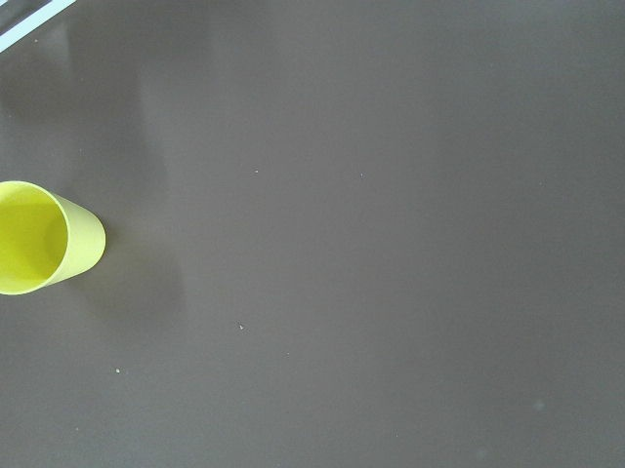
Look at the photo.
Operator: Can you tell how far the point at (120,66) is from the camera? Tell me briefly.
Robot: It's roughly 38.5 cm from the lens.
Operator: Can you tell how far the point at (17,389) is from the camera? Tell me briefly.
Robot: It's roughly 37.5 cm from the lens.
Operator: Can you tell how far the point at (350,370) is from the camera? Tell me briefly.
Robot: It's roughly 38.5 cm from the lens.
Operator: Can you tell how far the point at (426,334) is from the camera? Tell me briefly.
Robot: It's roughly 38.9 cm from the lens.
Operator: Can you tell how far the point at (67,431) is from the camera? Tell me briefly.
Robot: It's roughly 37.5 cm from the lens.
